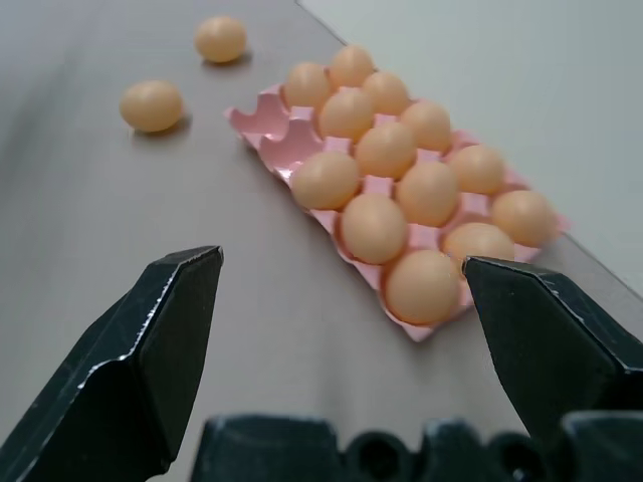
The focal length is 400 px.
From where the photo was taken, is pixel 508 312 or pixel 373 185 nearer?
pixel 508 312

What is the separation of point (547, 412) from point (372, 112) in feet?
0.869

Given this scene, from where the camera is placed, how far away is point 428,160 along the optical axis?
27.6cm

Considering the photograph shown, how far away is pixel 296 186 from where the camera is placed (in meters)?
0.264

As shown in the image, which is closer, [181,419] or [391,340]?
[181,419]

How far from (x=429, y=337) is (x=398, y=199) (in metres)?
0.091

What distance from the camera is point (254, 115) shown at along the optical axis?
33.4 cm

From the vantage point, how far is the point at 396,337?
0.235 metres

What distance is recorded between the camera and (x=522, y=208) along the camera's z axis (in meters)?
0.249

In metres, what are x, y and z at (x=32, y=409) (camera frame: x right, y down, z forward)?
(-0.038, 0.023, 0.053)

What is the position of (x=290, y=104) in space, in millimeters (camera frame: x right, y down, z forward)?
(-21, -111, 331)

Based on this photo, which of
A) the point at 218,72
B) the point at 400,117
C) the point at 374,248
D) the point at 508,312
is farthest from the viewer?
the point at 218,72

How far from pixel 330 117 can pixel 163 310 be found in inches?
10.36

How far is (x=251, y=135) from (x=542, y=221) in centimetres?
21.7

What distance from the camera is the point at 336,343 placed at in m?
0.231

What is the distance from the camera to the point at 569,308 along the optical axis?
6.6 centimetres

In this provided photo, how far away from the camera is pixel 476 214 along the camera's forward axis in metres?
0.251

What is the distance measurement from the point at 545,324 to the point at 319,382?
16.2 centimetres

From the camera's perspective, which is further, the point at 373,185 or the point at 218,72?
the point at 218,72

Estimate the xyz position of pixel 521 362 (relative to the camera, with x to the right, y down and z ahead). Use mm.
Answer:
(41, 24, 77)

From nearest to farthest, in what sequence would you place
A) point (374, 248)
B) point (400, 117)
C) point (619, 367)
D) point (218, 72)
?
point (619, 367) → point (374, 248) → point (400, 117) → point (218, 72)

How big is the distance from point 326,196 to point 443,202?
0.075 m

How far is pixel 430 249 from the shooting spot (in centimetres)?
23.1
